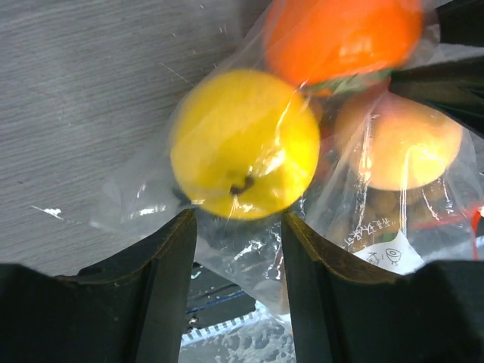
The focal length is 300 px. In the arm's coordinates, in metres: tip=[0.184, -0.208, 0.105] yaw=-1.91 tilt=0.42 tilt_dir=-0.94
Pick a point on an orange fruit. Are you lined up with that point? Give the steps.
Orange fruit: at (316, 41)
Going straight down, the gripper lands at: (233, 205)
Offset right in the image ≈ 0.046 m
Offset up in the image ≈ 0.077 m
Image right, in the arm's axes = (cos(yaw), sin(yaw)) = (cos(-1.91), sin(-1.91)) = (-0.333, -0.943)
Image up, in the arm's axes = (-sin(yaw), cos(yaw)) = (0.943, -0.333)
Move = offset right × image right + offset up × image up = 0.046 × (-0.333, -0.943) + 0.077 × (0.943, -0.333) = (0.057, -0.069) m
Target = tip + move = (0.184, -0.208) + (0.057, -0.069) = (0.241, -0.277) m
Length of the move = √(0.057² + (-0.069)²) = 0.089 m
Lined up (within 0.02 m)? 0.089 ≥ 0.02, so no
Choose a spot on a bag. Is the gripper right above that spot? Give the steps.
Bag: at (244, 155)
Going straight down, the gripper lands at: (233, 205)
Offset right in the image ≈ 0.006 m
Offset up in the image ≈ 0.028 m
Image right, in the arm's axes = (cos(yaw), sin(yaw)) = (cos(-1.91), sin(-1.91)) = (-0.333, -0.943)
Image up, in the arm's axes = (-sin(yaw), cos(yaw)) = (0.943, -0.333)
Move = offset right × image right + offset up × image up = 0.006 × (-0.333, -0.943) + 0.028 × (0.943, -0.333) = (0.024, -0.015) m
Target = tip + move = (0.184, -0.208) + (0.024, -0.015) = (0.208, -0.223) m
Length of the move = √(0.024² + (-0.015)²) = 0.028 m
Lined up (within 0.02 m)? 0.028 ≥ 0.02, so no
